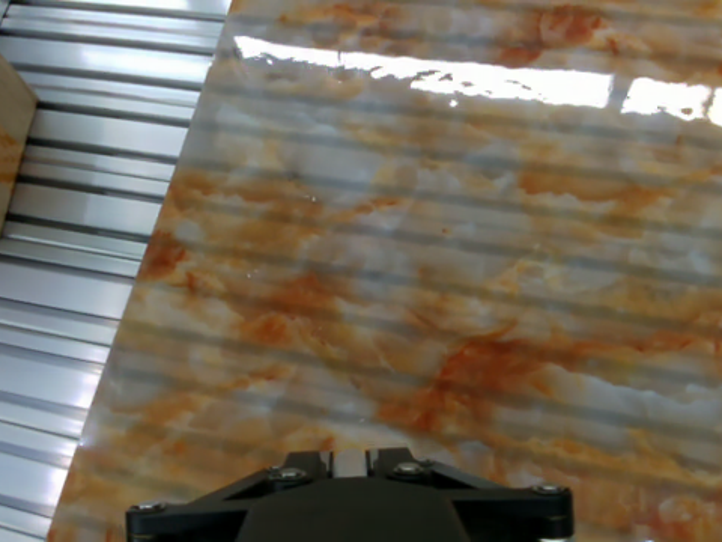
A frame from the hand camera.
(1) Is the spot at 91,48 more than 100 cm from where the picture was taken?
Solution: No
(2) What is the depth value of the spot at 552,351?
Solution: 53.3 cm
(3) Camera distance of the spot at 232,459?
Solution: 54.0 cm
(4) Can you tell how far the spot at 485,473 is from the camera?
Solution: 51.0 cm
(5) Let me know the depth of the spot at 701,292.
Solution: 53.2 cm
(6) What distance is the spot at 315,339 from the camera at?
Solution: 56.4 cm
